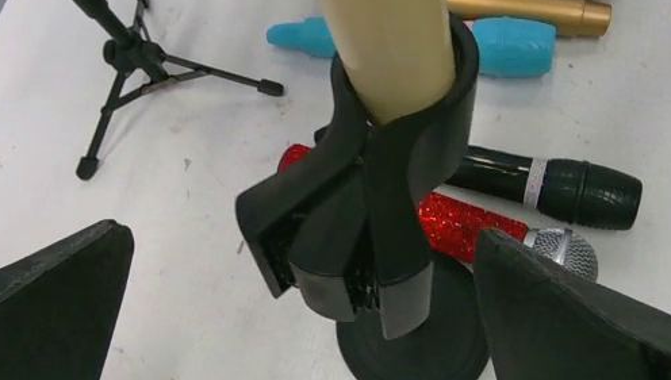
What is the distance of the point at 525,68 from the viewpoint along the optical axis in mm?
446

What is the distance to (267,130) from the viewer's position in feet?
1.637

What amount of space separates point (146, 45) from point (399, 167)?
372 millimetres

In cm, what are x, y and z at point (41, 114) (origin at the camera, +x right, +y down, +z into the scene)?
(-28.4, -7.3, 55.2)

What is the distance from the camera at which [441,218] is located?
1.345 ft

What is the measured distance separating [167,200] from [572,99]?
33.9 centimetres

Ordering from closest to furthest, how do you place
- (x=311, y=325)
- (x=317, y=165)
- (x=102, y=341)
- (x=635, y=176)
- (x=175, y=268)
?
(x=102, y=341)
(x=317, y=165)
(x=635, y=176)
(x=311, y=325)
(x=175, y=268)

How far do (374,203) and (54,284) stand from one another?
7.7 centimetres

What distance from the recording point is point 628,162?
1.416 feet

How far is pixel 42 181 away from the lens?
527 mm

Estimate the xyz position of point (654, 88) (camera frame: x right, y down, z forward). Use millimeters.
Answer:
(241, -77, 446)

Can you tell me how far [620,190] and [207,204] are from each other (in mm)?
311

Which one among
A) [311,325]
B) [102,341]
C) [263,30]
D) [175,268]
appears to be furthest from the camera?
[263,30]

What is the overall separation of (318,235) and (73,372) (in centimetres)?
6.5

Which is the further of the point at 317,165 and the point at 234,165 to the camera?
the point at 234,165

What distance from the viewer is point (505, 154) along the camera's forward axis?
0.423 m

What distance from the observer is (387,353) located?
411 mm

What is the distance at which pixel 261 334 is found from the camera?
44.3 centimetres

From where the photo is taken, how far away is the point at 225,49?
535 mm

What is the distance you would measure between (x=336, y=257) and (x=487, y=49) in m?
0.341

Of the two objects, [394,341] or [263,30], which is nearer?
[394,341]

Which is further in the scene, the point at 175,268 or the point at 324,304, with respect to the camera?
the point at 175,268

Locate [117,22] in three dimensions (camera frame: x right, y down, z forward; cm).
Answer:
(-16.8, -12.9, 44.0)
